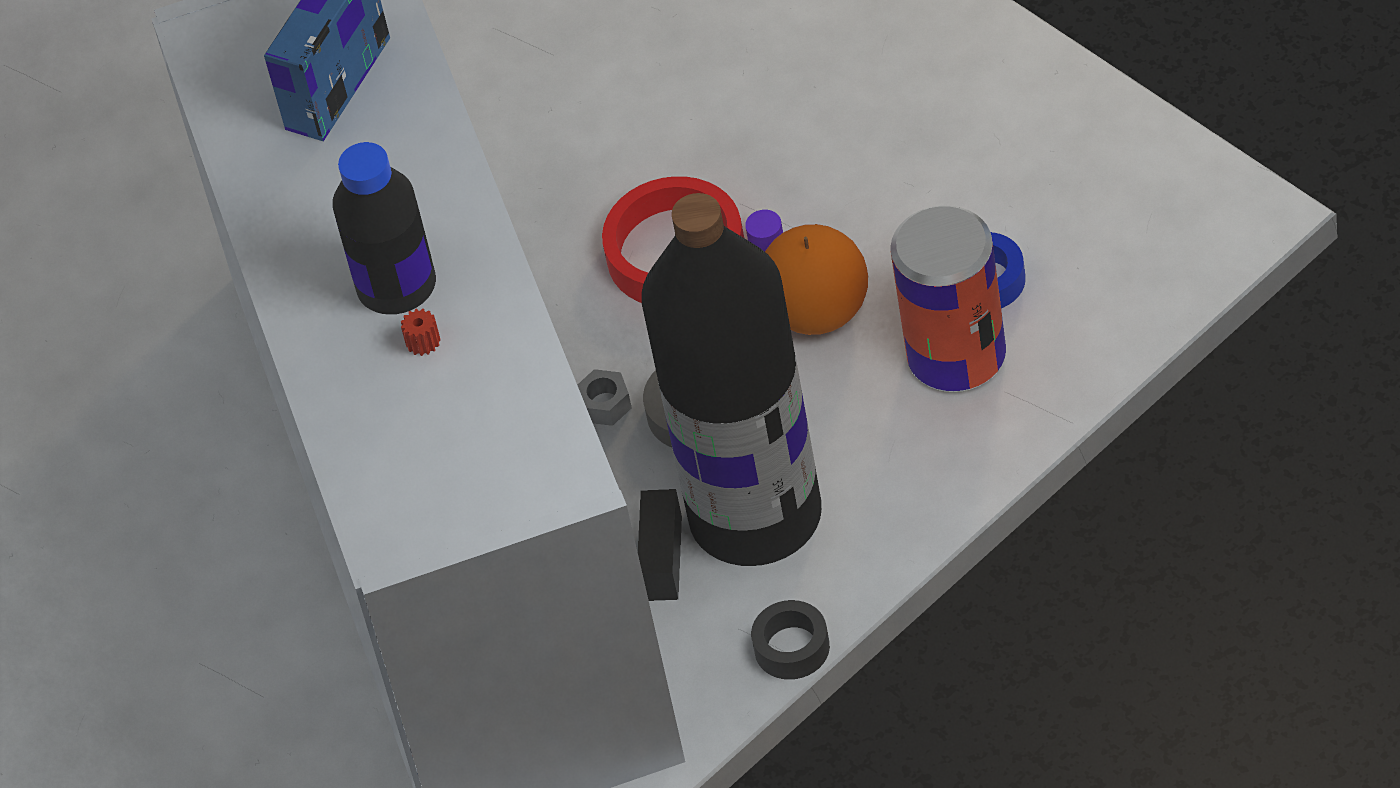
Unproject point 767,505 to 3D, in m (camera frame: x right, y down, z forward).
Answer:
(0.043, 0.071, 3.422)

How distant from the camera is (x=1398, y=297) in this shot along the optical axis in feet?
14.818

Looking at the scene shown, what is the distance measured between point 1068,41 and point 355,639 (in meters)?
0.667

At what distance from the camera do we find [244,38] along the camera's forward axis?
3.428m

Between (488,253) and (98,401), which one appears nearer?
(488,253)

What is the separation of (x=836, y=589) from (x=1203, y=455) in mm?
1047

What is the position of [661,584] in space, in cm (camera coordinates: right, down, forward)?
(-2.5, 12.3, 344.9)

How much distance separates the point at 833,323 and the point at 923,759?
0.828 metres

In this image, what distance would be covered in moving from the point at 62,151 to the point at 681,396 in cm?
62.9

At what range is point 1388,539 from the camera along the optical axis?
4369 millimetres

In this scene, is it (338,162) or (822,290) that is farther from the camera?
(822,290)

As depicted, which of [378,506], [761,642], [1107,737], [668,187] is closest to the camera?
[378,506]

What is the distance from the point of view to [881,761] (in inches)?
169.27

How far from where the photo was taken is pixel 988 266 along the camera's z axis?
345.4 centimetres

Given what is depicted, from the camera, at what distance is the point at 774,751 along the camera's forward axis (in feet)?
14.167

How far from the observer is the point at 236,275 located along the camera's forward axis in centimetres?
349.6

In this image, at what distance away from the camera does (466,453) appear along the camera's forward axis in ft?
10.514
